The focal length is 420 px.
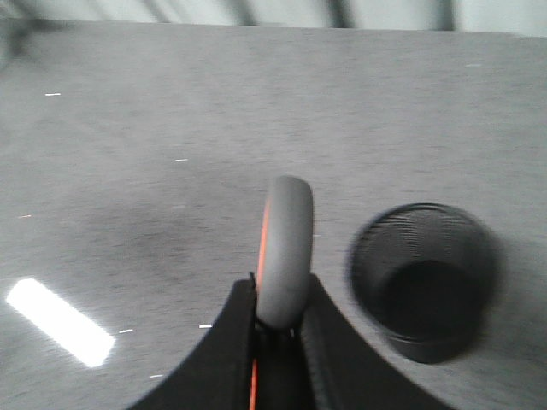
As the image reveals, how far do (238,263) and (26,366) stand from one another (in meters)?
0.258

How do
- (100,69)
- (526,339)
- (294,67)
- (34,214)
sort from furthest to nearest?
(100,69) → (34,214) → (294,67) → (526,339)

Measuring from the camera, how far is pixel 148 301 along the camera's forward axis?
439mm

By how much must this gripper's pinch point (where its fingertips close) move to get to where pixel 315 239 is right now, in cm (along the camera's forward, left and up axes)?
(28.4, -3.7, -1.0)

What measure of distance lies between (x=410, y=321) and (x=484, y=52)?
0.295 metres

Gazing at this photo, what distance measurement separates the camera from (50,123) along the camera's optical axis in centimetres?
70.7

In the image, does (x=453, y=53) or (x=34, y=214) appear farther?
(x=34, y=214)

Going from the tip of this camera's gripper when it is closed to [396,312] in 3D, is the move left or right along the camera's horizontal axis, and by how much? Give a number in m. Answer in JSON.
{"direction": "right", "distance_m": 0.093}

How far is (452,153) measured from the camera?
0.394 m

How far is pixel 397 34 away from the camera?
1.648ft

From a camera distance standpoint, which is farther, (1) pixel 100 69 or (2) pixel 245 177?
(1) pixel 100 69

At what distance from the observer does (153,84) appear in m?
0.650

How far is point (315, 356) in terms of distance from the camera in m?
0.075

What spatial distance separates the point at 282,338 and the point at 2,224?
0.653 metres

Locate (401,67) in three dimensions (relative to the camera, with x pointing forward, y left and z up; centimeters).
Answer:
(47.4, -14.0, 14.5)

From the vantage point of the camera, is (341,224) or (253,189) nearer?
(341,224)

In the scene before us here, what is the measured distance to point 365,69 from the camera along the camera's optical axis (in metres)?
0.493

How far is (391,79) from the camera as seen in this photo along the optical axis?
46.9 cm

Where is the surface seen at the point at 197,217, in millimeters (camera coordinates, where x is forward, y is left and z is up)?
(474, 90, -24)

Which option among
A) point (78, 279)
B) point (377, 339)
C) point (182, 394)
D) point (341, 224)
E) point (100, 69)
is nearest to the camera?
point (182, 394)

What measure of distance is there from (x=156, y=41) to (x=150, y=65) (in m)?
0.062

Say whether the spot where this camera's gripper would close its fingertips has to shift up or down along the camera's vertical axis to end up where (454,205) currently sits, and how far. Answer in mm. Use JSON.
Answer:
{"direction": "up", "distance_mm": 24}

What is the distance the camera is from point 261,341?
0.093 meters

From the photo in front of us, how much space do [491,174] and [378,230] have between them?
6.03 inches

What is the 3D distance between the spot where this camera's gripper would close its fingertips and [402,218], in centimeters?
18.4

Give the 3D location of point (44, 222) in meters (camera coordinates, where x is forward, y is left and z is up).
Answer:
(0.575, 0.317, -0.036)
